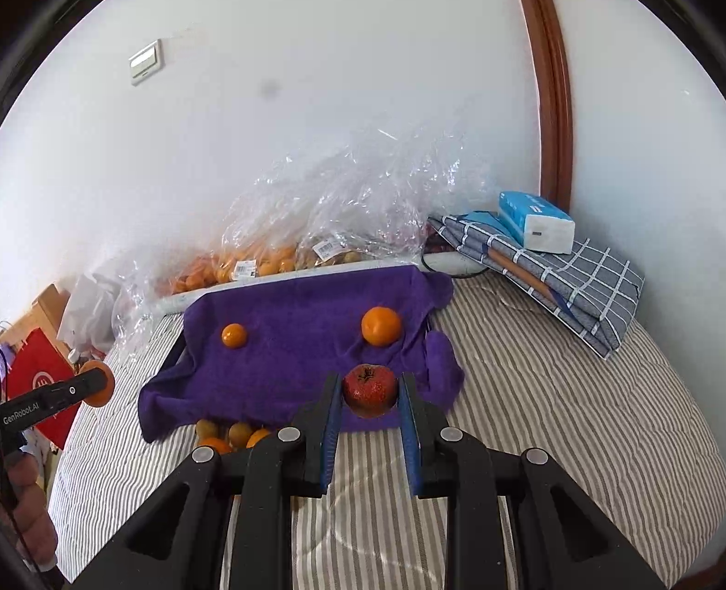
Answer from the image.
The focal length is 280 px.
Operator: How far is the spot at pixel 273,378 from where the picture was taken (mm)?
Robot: 288 millimetres
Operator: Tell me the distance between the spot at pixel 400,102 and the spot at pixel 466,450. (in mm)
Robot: 531 millimetres
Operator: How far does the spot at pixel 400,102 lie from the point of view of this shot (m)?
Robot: 0.423 metres
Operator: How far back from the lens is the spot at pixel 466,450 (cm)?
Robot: 6.5 centimetres
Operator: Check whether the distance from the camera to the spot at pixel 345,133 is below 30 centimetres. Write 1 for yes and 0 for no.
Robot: 0
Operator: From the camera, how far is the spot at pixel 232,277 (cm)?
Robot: 47.9 centimetres
